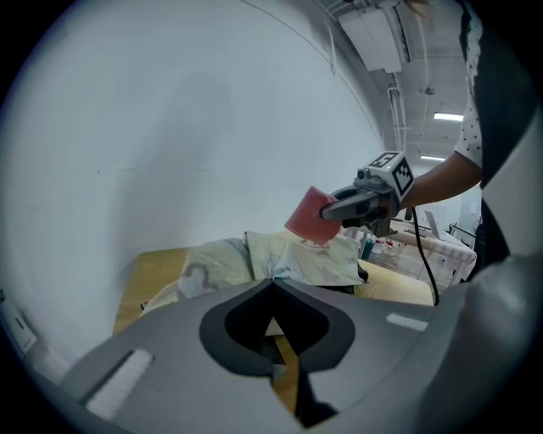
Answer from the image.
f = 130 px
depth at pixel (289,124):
21 inches.
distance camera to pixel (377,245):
85 inches.
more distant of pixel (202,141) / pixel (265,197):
Pixel (265,197).
